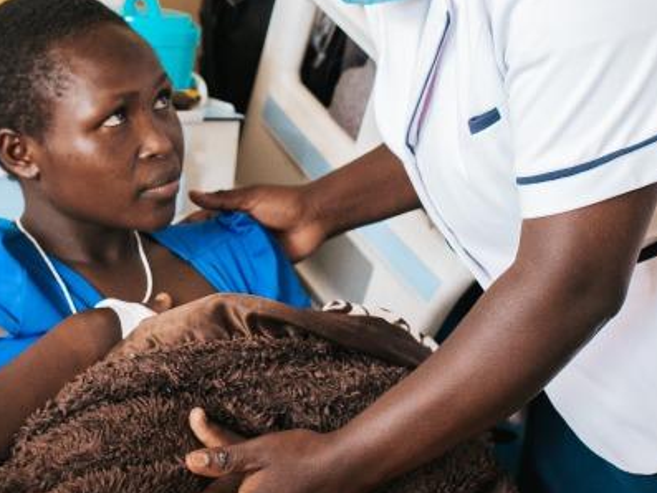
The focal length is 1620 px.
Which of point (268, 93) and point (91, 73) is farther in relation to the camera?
point (268, 93)

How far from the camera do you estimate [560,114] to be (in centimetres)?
117

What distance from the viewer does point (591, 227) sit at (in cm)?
120

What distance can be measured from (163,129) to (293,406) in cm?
39

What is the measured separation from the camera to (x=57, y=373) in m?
1.41

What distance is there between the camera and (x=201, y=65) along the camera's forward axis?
2514 mm

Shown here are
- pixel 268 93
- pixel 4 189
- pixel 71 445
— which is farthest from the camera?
pixel 268 93

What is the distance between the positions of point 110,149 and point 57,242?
12 centimetres

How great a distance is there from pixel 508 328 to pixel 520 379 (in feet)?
0.14

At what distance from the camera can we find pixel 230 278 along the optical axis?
1.73 metres

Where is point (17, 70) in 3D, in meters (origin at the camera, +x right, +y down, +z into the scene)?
(-0.32, -0.18, 1.63)

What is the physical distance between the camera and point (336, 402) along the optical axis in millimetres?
1388

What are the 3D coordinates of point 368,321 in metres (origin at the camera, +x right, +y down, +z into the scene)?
(0.04, 0.07, 1.50)

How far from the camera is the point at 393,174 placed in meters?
1.73

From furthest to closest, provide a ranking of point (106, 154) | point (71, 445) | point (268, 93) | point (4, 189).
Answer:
point (268, 93) > point (4, 189) > point (106, 154) > point (71, 445)

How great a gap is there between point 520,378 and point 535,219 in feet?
0.39

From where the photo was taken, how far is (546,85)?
3.87 feet

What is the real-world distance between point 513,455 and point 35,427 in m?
0.56

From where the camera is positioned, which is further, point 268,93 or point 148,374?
point 268,93

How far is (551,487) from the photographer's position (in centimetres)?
158

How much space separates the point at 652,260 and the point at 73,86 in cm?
59

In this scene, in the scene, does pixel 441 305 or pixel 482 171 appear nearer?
pixel 482 171

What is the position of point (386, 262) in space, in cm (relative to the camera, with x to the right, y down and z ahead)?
(7, 2, 211)
